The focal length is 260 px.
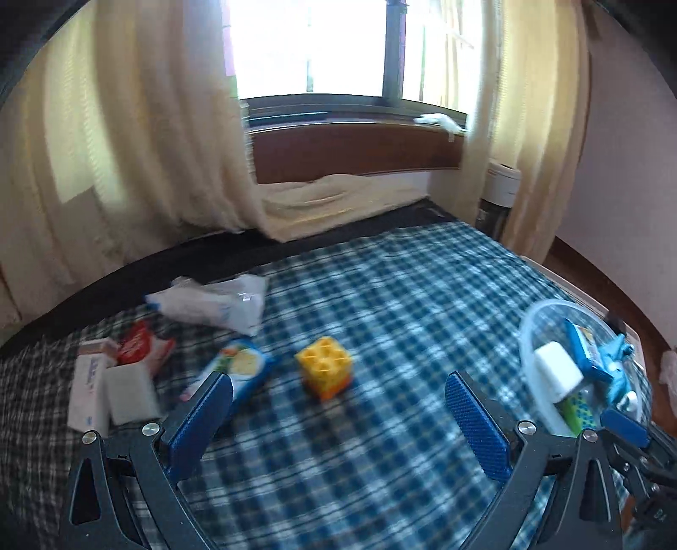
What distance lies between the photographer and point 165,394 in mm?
197

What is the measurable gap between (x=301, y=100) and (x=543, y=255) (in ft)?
4.501

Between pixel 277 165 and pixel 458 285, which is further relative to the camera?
pixel 277 165

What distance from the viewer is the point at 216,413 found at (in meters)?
0.086

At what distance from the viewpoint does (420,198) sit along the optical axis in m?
0.531

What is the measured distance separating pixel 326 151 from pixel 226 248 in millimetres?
242

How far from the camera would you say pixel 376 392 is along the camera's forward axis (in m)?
0.216

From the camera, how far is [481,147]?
464 millimetres

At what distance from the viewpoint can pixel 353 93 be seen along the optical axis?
50.0 cm

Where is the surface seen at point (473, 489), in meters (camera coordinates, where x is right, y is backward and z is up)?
(0.106, -0.144, -0.152)

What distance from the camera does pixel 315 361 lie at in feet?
0.640

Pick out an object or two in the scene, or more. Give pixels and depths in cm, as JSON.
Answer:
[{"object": "folded beige blanket", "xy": [339, 203], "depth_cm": 42.5}, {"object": "crumpled plastic bag", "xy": [214, 303], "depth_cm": 24.2}, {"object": "blue snack packet", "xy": [239, 372], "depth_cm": 20.2}, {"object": "red packet", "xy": [142, 345], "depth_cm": 21.0}, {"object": "blue plaid bedcover", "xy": [381, 296], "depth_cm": 30.5}]

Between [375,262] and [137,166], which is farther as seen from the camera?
[375,262]

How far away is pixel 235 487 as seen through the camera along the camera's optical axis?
0.148 meters

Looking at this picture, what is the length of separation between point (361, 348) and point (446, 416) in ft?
0.343

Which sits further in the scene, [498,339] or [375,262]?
[375,262]

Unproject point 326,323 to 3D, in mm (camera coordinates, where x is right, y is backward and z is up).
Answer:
(-14, -274, -27)

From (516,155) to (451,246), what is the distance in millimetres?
448
